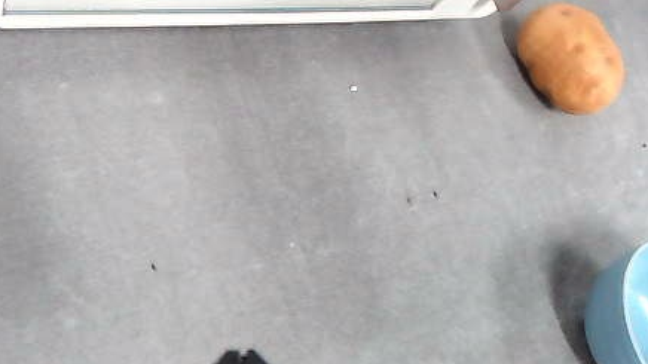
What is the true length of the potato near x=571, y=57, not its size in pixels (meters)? 0.092
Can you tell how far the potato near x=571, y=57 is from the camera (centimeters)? 51.8
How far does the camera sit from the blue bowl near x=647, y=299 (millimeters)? 510
